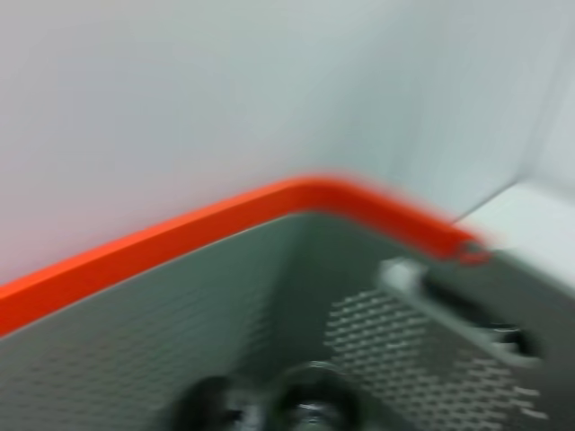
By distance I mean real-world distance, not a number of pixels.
Please compute the straight-line distance between pixel (438, 152) and pixel (459, 252). Spell it out.
Twenty-six centimetres
Do you have the storage bin in sight? True or false?
True
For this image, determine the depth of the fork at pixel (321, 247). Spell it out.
Not in this picture
how far away is pixel (287, 200) from the camera in this shot
Spell it out.
Thirty-seven centimetres
